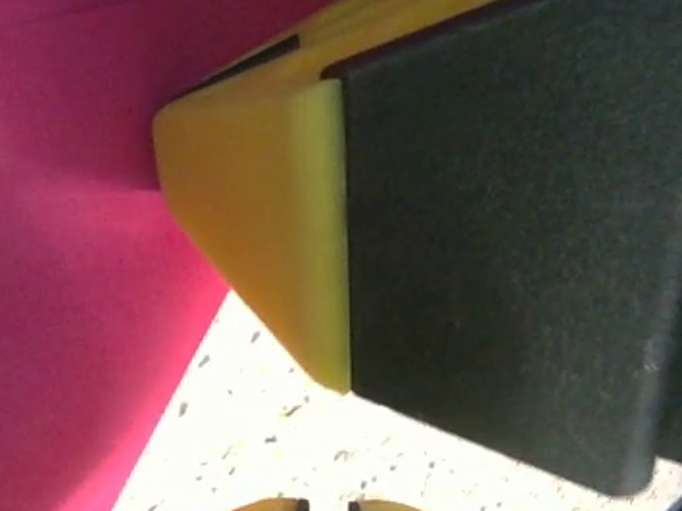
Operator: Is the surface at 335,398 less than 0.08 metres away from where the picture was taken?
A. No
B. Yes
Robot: A. No
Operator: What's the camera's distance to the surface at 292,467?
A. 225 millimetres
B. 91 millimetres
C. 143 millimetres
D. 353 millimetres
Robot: C. 143 millimetres
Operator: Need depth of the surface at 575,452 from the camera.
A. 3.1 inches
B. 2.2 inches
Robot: A. 3.1 inches
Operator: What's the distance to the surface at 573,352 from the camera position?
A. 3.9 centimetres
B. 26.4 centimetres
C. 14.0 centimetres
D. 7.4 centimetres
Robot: D. 7.4 centimetres
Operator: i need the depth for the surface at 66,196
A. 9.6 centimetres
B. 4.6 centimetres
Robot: A. 9.6 centimetres
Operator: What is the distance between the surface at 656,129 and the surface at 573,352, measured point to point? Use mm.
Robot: 23 millimetres
